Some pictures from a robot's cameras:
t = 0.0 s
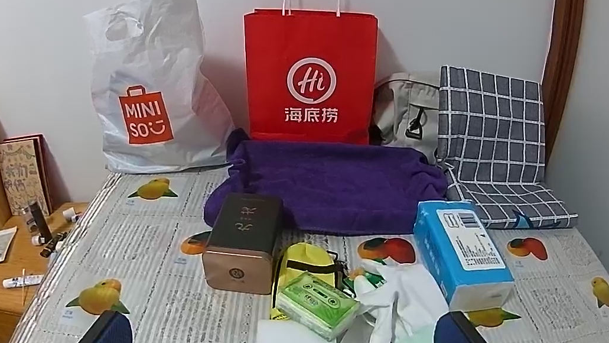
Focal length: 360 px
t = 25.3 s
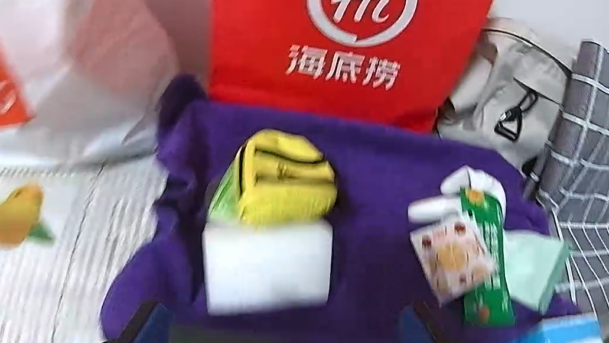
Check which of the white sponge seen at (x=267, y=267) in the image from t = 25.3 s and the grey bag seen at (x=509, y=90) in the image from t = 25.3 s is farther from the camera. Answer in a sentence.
Of the white sponge seen at (x=267, y=267) in the image from t = 25.3 s and the grey bag seen at (x=509, y=90) in the image from t = 25.3 s, the more remote from the camera is the grey bag.
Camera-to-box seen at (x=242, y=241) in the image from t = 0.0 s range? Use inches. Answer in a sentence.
The distance from the camera to the box seen at (x=242, y=241) in the image from t = 0.0 s is 16.3 in.
